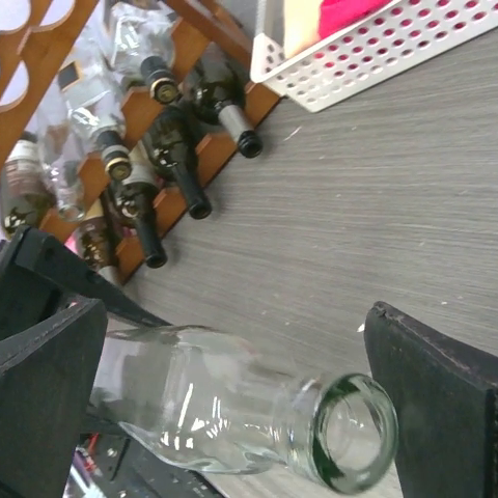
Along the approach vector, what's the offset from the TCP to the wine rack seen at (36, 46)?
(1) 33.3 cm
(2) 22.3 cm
1
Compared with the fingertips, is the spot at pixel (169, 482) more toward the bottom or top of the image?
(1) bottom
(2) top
1
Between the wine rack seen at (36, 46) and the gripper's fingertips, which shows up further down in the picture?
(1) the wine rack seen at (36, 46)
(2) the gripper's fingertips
2
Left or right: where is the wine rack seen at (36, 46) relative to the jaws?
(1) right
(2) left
2
